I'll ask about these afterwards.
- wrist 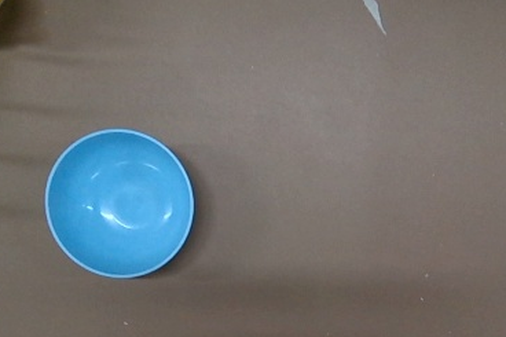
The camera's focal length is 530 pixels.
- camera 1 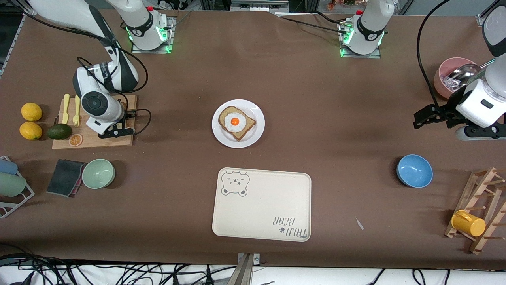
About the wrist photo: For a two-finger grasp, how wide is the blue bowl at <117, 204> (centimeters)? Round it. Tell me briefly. The blue bowl at <117, 204>: about 13 cm.
